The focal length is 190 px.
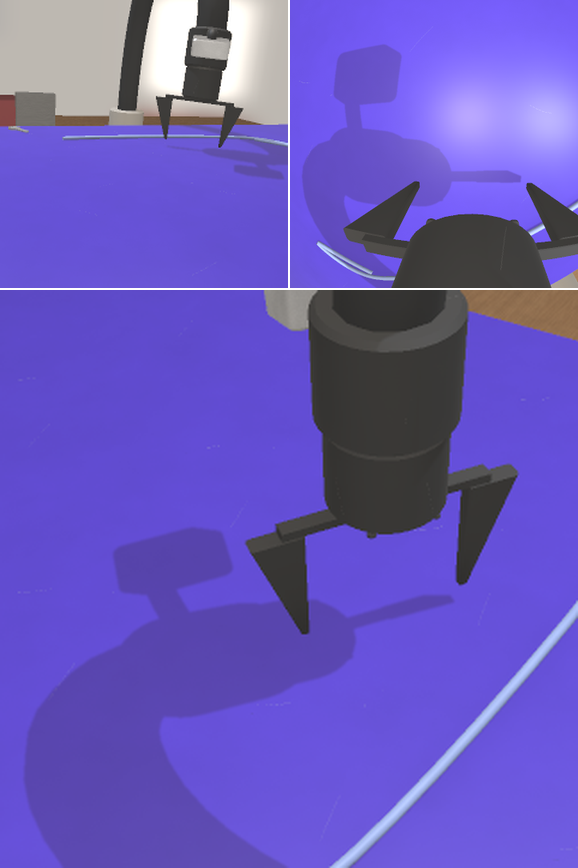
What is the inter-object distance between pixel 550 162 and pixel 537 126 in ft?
0.118

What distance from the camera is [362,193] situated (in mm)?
183

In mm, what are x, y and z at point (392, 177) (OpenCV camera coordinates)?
(-38, 30, 172)

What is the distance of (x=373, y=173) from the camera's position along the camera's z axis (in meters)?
0.175

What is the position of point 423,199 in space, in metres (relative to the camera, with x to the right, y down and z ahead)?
(-0.011, 0.051, 0.173)

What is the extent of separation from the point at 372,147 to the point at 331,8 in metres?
0.151

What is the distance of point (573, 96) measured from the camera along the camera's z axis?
0.419 ft

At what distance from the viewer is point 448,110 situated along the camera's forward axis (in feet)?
0.491

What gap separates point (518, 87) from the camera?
136 mm

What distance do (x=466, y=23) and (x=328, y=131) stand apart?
15.9 cm

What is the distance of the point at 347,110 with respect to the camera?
165 mm

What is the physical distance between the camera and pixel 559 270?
0.174 metres

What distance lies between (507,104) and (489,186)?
0.235 ft

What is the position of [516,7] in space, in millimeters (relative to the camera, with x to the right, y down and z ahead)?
(62, -114, 119)

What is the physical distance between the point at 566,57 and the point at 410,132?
0.484 feet

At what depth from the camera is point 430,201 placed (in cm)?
17.2

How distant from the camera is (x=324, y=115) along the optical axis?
0.170 m
